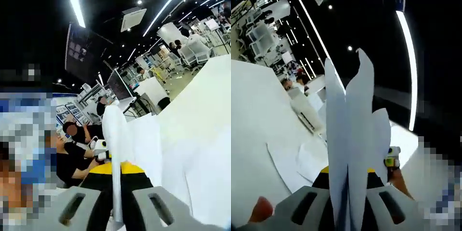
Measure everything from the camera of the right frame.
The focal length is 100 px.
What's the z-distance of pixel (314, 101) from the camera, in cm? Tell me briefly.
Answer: The z-distance from the camera to pixel (314, 101) is 112.7 centimeters.
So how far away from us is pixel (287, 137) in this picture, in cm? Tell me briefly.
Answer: Seen from the camera, pixel (287, 137) lies at a depth of 31.5 centimeters.
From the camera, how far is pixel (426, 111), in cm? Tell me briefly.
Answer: Pixel (426, 111) has a depth from the camera of 207.8 centimeters.
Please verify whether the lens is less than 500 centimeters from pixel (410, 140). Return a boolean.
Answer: true
